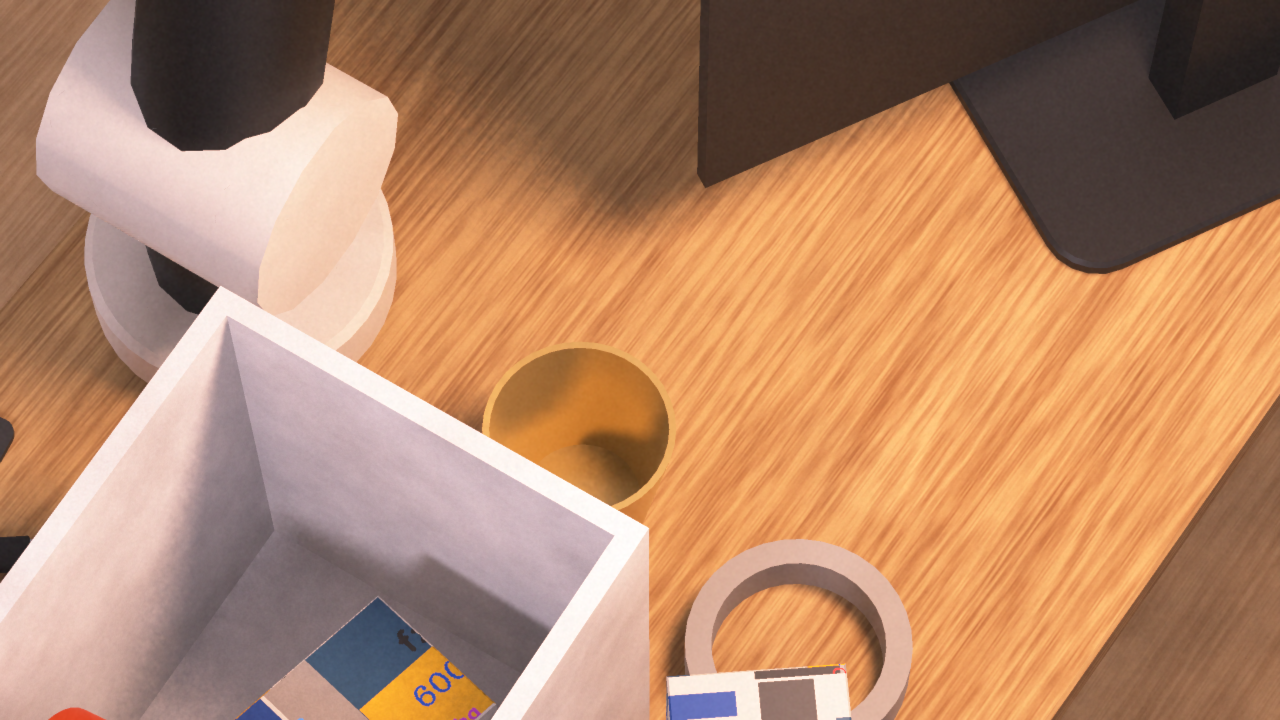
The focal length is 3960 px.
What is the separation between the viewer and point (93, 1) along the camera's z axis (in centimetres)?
295.9

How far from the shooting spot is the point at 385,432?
1.578 metres

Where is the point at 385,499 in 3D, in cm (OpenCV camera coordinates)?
(-10.6, 5.8, 164.5)

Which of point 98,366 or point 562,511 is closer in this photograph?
point 562,511

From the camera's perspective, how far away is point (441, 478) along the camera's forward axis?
5.201ft

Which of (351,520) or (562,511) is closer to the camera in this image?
(562,511)

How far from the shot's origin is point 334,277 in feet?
5.852

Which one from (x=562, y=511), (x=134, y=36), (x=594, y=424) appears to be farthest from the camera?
(x=594, y=424)

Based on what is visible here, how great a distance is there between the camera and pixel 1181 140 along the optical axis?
184.1 cm

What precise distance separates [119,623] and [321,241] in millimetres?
192

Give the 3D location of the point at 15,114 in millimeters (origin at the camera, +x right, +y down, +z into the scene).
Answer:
(-460, -181, 2918)

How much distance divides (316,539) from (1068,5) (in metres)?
0.407

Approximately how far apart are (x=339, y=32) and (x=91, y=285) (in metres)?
0.186

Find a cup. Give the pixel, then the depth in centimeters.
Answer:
(588,421), 176.6 centimeters

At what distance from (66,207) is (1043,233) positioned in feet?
4.009

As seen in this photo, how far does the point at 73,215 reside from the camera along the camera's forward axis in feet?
9.452

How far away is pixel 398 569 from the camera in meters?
1.712

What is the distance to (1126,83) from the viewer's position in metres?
1.854
